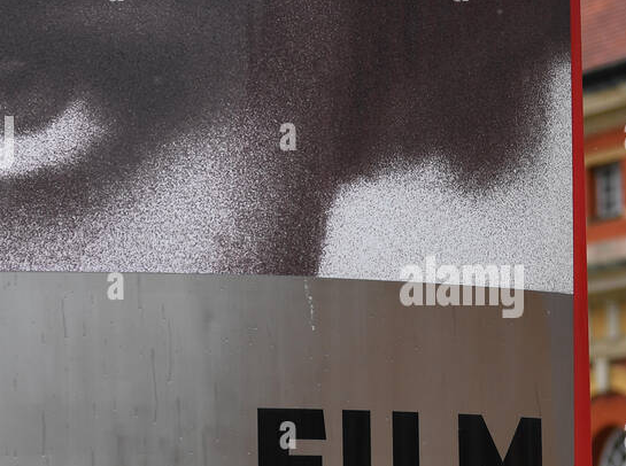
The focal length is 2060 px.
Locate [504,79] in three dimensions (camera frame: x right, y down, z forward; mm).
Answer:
(378, -303, 4063)

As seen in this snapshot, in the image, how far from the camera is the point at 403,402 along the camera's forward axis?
12.5 feet

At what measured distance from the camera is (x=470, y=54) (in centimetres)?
400

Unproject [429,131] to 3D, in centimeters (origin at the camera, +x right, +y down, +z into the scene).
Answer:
(22, -19, 391)

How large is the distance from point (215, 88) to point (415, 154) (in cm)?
41

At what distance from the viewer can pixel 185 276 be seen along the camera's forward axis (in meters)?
3.70

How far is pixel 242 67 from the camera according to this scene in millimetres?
3768

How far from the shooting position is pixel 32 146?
3.66m

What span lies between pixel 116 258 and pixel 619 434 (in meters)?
30.7

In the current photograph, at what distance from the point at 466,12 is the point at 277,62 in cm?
45

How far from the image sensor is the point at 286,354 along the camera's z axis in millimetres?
3712

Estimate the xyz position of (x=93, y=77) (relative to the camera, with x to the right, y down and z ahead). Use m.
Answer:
(-0.39, -0.28, 3.71)

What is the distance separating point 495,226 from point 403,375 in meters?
0.38

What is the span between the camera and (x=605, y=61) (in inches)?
1311

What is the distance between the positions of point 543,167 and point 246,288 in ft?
2.39

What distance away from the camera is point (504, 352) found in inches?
155

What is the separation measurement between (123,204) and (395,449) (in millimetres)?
668

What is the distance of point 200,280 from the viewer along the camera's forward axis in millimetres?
3700
